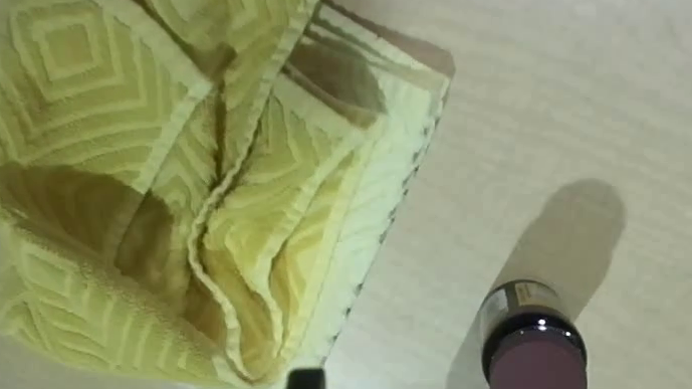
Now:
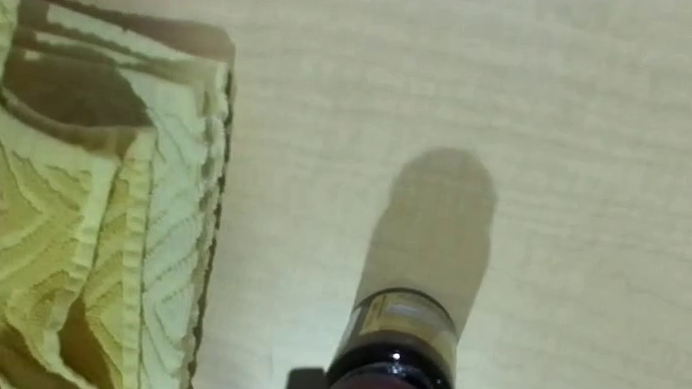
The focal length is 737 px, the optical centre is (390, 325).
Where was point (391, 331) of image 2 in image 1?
[545, 307]
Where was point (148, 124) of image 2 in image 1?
[384, 112]
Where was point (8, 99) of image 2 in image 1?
[291, 70]
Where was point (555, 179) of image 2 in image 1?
[673, 221]
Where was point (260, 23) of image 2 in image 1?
[480, 56]
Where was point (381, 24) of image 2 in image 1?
[572, 77]
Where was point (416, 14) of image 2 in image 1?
[600, 75]
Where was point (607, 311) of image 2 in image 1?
[687, 330]
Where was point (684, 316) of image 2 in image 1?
out of view
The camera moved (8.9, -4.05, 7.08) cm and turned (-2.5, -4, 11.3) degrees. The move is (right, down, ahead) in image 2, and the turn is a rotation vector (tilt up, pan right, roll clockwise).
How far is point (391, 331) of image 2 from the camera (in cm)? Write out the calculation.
In image 1: (545, 307)
Lens distortion: small
With the camera's turn undone = (545, 307) rotated by (2.5, 4, -11.3) degrees = (590, 239)
Parallax in x = 590 − 391 = 199 px
Pixels from centre = 590 − 390 = 200 px
Depth = (focal length × move right − pixels from centre × move ahead) ÷ parallax = (737 × 8.9 − 200 × 7.08) ÷ 199 = (6559.3 − 1416) ÷ 199 = 5143.3 ÷ 199 = 25.8 cm
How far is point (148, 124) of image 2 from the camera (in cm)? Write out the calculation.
In image 1: (384, 112)
Lens distortion: small
With the camera's turn undone = (384, 112) rotated by (2.5, 4, -11.3) degrees = (390, 77)
Parallax in x = 390 − 148 = 242 px
Pixels from centre = 390 − 390 = 0 px
Depth = (focal length × move right − pixels from centre × move ahead) ÷ parallax = (737 × 8.9 − 0 × 7.08) ÷ 242 = (6559.3 − 0) ÷ 242 = 6559.3 ÷ 242 = 27.1 cm
